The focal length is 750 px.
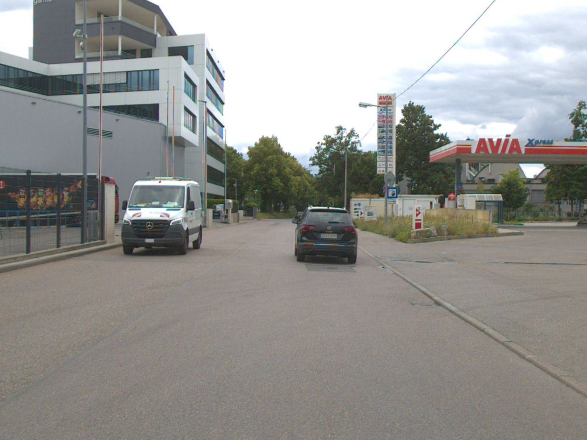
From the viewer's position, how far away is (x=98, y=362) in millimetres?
7536

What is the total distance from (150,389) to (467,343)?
4.27 m

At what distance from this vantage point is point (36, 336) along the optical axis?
29.6 feet

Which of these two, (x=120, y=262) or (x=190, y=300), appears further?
(x=120, y=262)

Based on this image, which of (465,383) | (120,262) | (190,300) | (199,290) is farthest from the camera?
(120,262)

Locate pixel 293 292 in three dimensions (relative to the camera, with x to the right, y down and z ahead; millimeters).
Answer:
(-2, 1304, 14319)

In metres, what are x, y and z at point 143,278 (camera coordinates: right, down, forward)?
(-3.17, 1.17, 16.08)

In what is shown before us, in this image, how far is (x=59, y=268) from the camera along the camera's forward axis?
17819 mm

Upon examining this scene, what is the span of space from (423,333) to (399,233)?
26.8 metres

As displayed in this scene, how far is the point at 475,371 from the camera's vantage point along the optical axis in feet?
24.6

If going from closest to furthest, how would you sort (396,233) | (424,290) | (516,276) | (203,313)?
1. (203,313)
2. (424,290)
3. (516,276)
4. (396,233)

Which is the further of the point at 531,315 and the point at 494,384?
the point at 531,315

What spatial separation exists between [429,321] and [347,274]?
755 cm

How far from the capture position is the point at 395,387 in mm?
6746

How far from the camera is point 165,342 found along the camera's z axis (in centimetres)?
866

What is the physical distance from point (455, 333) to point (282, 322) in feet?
7.75

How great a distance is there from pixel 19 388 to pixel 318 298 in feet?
24.6

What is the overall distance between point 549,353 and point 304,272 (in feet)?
33.8

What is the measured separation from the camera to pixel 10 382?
21.9 feet

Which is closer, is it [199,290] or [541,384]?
[541,384]

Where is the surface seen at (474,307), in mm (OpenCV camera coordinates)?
(3039, 1397, 12531)

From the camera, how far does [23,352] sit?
802 cm

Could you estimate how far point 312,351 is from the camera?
27.4 feet
